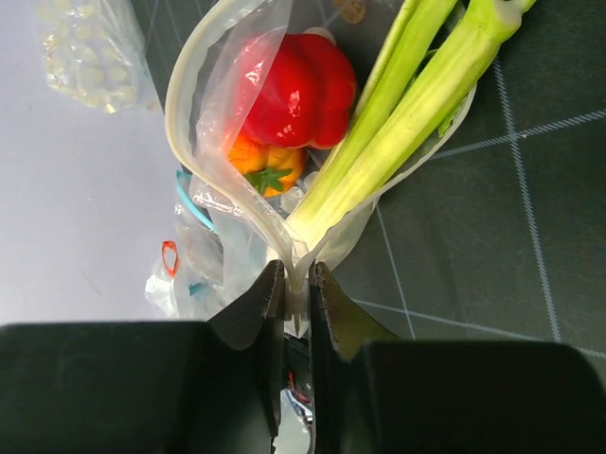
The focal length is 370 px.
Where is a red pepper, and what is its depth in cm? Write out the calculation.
Pixel: (301, 106)
Edge pixels: (286, 146), (334, 44)
Size in pixels = sqrt((334 - 286)^2 + (146 - 44)^2) = 113 px
Physical size: about 6.6 cm
Depth = focal length * physical size / size in pixels = 370 * 6.6 / 113 = 21.6 cm
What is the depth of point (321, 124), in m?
0.21
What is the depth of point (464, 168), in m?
0.20
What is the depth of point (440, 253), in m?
0.23
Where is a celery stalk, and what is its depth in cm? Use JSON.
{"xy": [489, 23], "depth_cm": 14.9}
